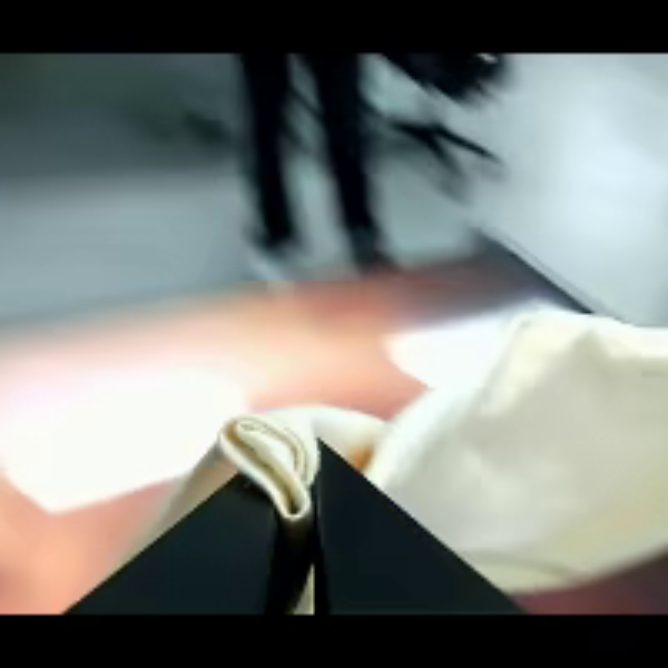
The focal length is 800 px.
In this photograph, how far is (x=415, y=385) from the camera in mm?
1085

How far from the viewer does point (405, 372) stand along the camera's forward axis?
43.35 inches

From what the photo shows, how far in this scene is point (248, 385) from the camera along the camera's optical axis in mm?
1026

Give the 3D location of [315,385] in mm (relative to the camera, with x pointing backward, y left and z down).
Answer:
(-1048, 24, 68)

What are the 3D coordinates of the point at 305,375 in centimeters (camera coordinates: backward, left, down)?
(-106.1, 3.8, 5.5)

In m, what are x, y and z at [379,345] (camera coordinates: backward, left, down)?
(-1.142, -0.064, 0.017)

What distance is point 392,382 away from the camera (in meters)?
1.079

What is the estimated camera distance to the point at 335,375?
1.071m

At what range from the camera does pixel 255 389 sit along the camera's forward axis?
1.024 m

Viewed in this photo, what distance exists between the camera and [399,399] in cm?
105.8

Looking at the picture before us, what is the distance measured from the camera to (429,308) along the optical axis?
1.244 meters

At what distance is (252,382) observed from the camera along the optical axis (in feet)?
3.383
